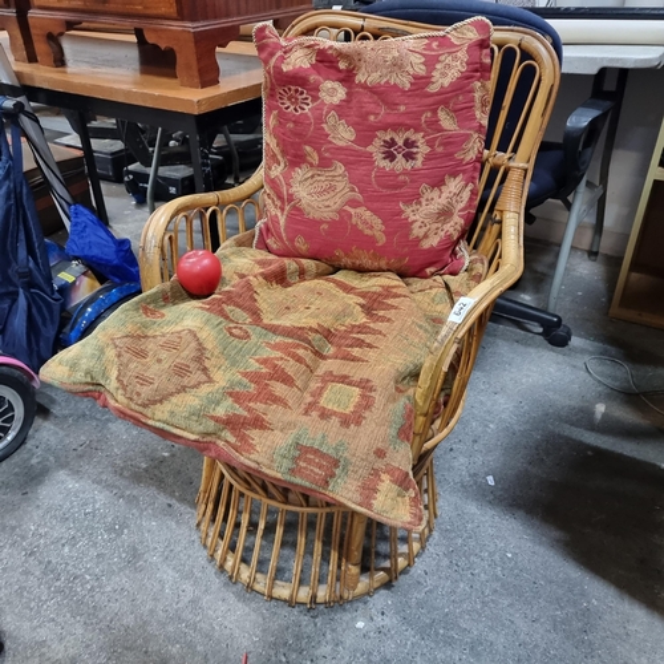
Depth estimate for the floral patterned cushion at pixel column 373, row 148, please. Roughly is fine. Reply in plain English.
The camera sees the floral patterned cushion at pixel column 373, row 148 at a depth of 1.5 metres.
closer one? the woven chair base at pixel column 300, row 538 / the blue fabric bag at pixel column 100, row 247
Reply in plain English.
Measured from the camera, the closer of the woven chair base at pixel column 300, row 538 and the blue fabric bag at pixel column 100, row 247 is the woven chair base.
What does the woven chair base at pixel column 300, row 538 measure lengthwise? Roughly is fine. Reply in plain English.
From one end to the other, the woven chair base at pixel column 300, row 538 is roughly 0.4 metres.
